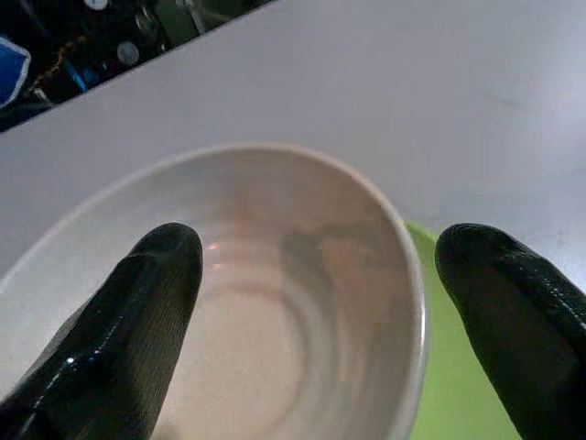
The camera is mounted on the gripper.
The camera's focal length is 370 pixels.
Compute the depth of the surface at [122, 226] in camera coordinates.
About 6.6 inches.
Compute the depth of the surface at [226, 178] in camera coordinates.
About 6.5 inches.
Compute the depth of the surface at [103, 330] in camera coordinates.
About 2.3 inches.
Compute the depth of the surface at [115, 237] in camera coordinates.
About 6.6 inches.
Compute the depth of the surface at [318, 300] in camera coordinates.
About 6.0 inches.
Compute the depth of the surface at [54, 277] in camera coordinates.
About 6.1 inches.
